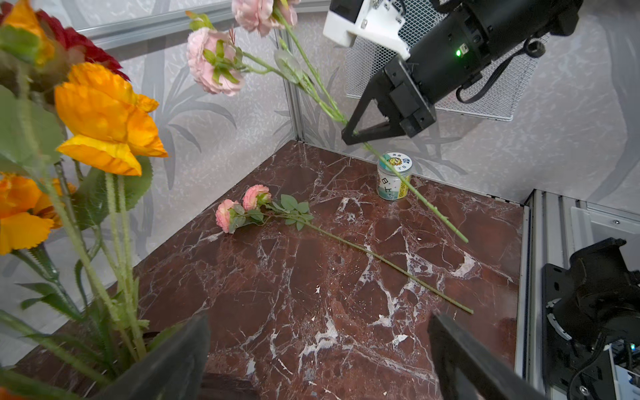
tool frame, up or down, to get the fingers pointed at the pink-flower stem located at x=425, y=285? down
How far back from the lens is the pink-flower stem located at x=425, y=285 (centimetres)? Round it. 42
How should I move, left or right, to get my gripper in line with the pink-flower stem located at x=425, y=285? right
